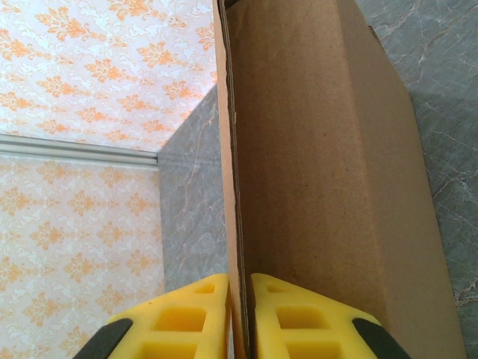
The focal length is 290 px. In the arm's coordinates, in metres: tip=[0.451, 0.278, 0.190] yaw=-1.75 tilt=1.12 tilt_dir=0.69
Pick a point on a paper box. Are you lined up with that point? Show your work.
Paper box: pixel (321, 187)
Going straight down, the gripper lands at: (468, 255)
Error right in the image ≈ 0.012 m (measured in the arm's xy plane; from this camera angle, the point appears left of the landing spot)
Error up in the image ≈ 0.033 m
Image right, in the arm's axes = (cos(yaw), sin(yaw)) = (cos(-1.75), sin(-1.75)) = (-0.178, -0.984)
Image up, in the arm's axes = (-sin(yaw), cos(yaw)) = (0.984, -0.178)
Move = error right × image right + error up × image up = 0.012 × (-0.178, -0.984) + 0.033 × (0.984, -0.178) = (0.030, -0.018) m
Target = tip + move = (0.451, 0.278) + (0.030, -0.018) = (0.481, 0.260) m
Distance to move = √(0.030² + (-0.018)²) = 0.035 m
Lined up (within 0.02 m)? 0.035 ≥ 0.02, so no
